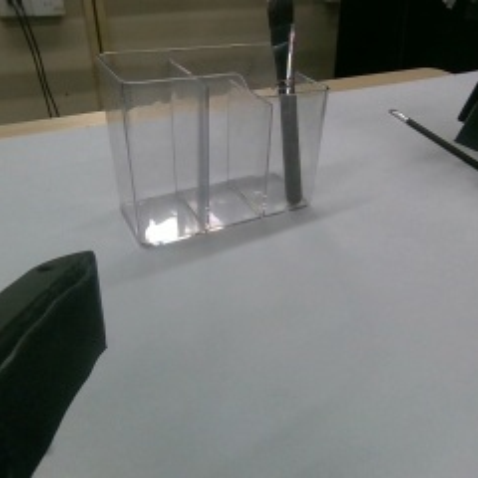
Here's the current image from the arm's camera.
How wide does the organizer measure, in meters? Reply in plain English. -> Maybe 0.130 m.
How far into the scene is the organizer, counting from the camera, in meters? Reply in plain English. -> 0.224 m or so.
